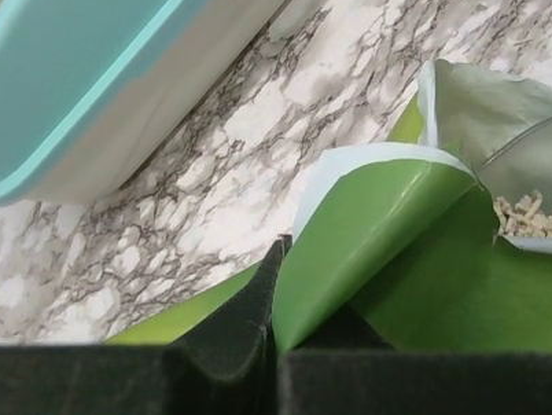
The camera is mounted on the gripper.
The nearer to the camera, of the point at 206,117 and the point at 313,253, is the point at 313,253.
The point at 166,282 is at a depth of 0.43 metres.
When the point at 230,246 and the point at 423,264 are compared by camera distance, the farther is the point at 230,246.
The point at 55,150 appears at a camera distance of 0.38 metres.
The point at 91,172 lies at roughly 0.43 metres from the camera.
